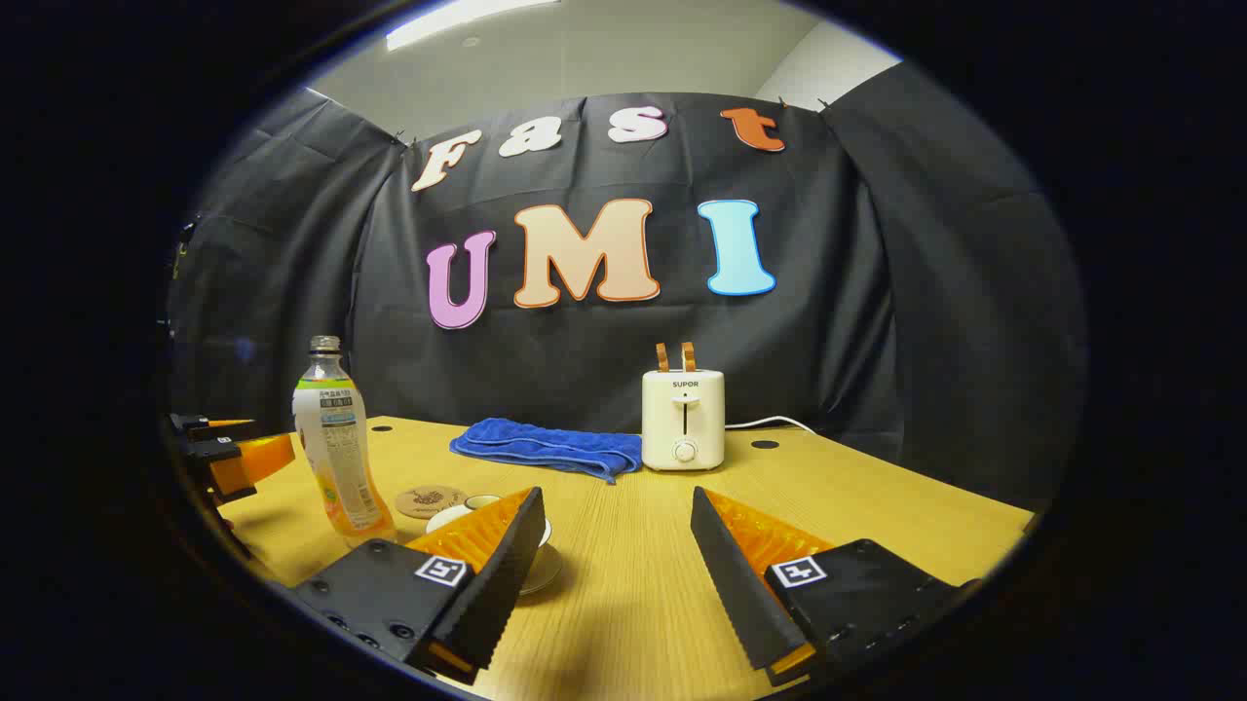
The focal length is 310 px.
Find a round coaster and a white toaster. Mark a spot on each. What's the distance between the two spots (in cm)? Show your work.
Round coaster: at (431, 498), depth ≈ 28.0 cm
White toaster: at (682, 395), depth ≈ 42.4 cm
Difference in the image plane ≈ 33.2 cm
Depth difference = 42.4 - 28.0 = 14.4 cm
Straight-line distance = √(difference in the image plane² + depth difference²) = √(33.2² + 14.4²) = 36.2 cm
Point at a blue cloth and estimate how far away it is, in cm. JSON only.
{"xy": [504, 441], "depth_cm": 49.8}
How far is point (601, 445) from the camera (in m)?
0.491
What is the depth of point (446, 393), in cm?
79.9
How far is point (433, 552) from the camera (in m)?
0.072
